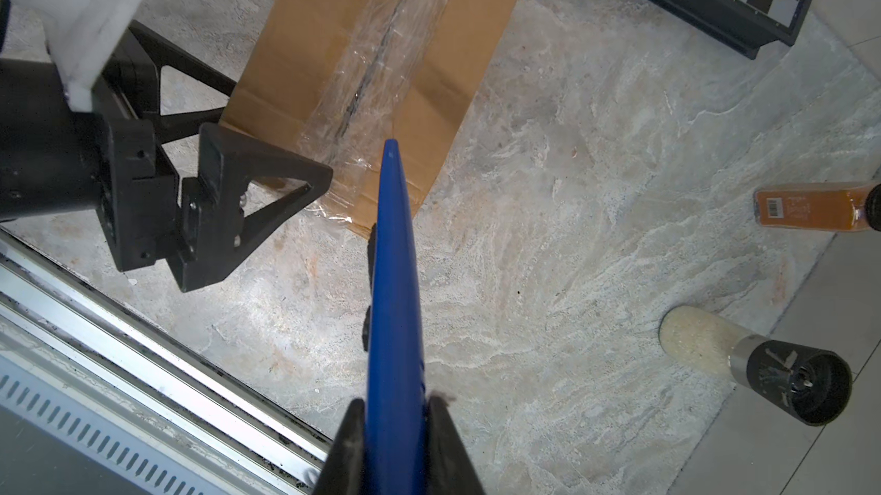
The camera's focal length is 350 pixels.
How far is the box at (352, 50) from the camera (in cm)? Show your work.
Actual size ≈ 12.9 cm
Edge pixels: (270, 12), (469, 104)
Size in the image = √((469 − 270)² + (104 − 12)²) = 219 px
Depth = focal length × actual size / size in the image = 350 × 12.9 / 219 = 20.6 cm
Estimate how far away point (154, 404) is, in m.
0.360
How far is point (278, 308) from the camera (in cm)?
37.0
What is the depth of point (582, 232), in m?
0.402
